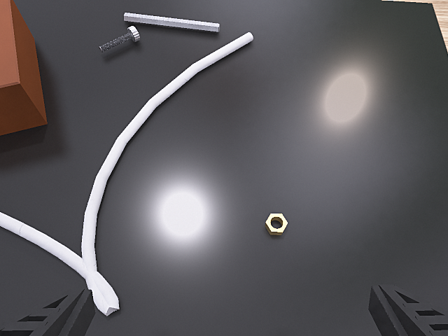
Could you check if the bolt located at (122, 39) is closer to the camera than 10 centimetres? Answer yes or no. no
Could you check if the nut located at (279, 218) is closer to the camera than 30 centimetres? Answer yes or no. yes
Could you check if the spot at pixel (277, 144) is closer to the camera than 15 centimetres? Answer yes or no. no
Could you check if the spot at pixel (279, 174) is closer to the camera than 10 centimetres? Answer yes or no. no
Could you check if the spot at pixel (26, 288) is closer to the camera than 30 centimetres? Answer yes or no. yes
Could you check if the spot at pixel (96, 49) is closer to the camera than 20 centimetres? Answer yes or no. no
